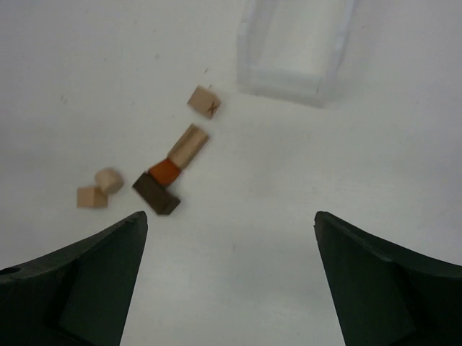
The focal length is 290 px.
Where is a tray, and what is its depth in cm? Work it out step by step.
Pixel: (294, 54)
Edge pixels: (237, 33), (343, 54)
Apparent span = √((343 − 237)² + (54 − 33)²) = 108 px
Actual span ≈ 14.8 cm
Distance = focal length × actual span / apparent span = 290 × 14.8 / 108 = 39.7 cm
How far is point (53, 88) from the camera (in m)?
0.472
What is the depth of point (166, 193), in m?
0.377
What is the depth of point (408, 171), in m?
0.326
